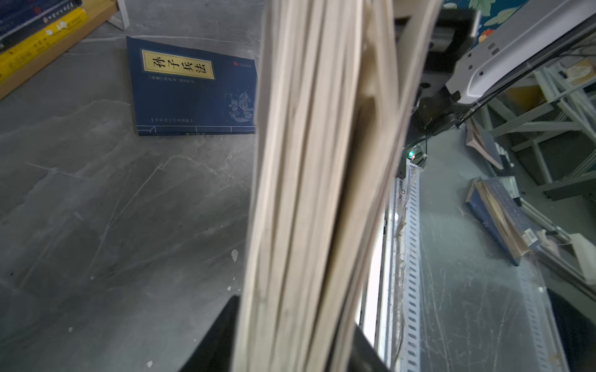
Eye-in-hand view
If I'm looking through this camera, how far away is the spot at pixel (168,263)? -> roughly 0.230 metres
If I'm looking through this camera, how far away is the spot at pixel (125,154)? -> roughly 0.250 metres
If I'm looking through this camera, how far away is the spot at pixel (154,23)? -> roughly 0.334 metres
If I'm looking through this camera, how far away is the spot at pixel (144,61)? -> roughly 0.284 metres
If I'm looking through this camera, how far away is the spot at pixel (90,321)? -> roughly 0.191 metres
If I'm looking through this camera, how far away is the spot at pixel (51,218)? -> roughly 0.203 metres
